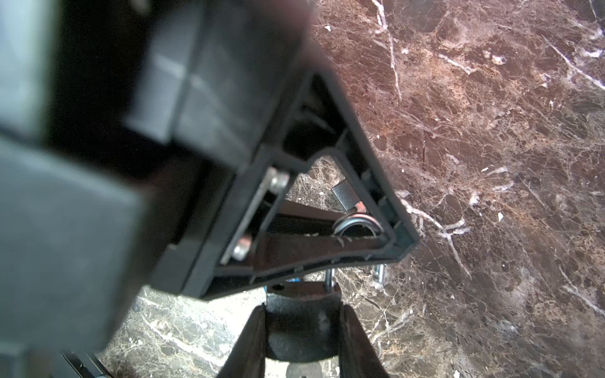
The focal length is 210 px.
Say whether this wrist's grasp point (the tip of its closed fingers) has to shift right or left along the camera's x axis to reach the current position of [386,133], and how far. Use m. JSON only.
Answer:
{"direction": "right", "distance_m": 0.102}

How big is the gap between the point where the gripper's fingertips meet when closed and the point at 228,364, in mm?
39

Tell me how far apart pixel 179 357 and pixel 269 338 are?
0.696ft

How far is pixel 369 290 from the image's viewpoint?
22.3 centimetres

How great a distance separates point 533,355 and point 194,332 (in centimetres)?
34.2

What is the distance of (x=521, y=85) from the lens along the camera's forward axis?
0.816 feet

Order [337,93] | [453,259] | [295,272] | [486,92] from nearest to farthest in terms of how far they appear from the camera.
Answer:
[337,93] < [295,272] < [453,259] < [486,92]

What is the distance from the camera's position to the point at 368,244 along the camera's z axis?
0.266 feet

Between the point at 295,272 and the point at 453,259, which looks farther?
the point at 453,259

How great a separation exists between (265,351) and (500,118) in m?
0.326

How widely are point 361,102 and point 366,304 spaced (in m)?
0.215

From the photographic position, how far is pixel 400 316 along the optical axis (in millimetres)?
218

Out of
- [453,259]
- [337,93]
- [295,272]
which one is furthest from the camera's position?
[453,259]

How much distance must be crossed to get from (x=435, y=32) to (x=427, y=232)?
23.3 cm

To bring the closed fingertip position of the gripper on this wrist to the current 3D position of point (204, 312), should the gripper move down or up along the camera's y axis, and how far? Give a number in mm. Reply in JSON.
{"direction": "down", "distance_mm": 68}

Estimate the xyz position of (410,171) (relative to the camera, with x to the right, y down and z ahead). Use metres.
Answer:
(0.125, -0.026, 0.240)

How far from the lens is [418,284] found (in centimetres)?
22.2

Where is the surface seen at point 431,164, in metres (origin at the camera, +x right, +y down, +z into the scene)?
(0.149, -0.033, 0.240)

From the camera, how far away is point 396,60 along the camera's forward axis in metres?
0.262

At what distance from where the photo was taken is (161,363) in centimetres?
22.4

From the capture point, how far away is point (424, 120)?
0.248 m

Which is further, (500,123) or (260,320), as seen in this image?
(500,123)

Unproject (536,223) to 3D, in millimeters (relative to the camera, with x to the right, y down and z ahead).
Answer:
(252, 27, 225)

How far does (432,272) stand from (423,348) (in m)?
0.071

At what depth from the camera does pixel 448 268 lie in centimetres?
22.2

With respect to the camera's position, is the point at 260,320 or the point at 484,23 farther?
the point at 484,23

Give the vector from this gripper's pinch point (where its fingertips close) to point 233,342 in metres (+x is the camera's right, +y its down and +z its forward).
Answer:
(-0.069, 0.094, 0.129)
